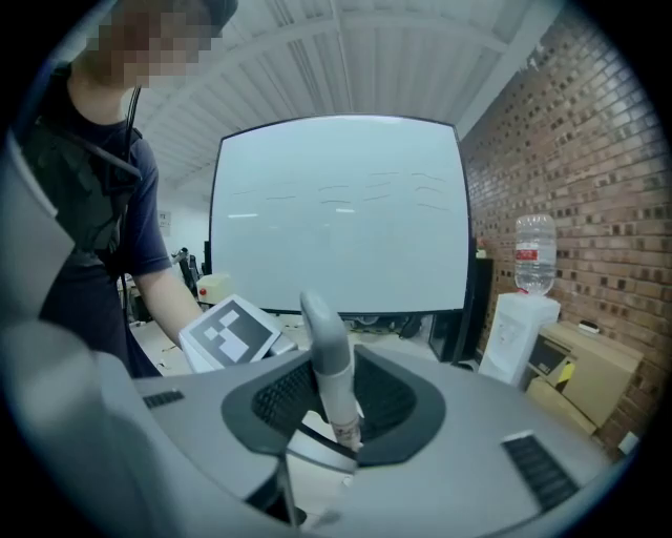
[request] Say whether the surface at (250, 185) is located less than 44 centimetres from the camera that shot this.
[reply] No.
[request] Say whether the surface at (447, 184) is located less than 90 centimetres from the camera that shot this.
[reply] Yes.
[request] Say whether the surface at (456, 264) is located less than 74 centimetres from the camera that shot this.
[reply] Yes.
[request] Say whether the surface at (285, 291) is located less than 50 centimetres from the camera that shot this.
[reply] No.
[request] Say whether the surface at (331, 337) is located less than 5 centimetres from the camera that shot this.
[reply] No.
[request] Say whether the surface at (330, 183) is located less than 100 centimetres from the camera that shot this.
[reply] Yes.
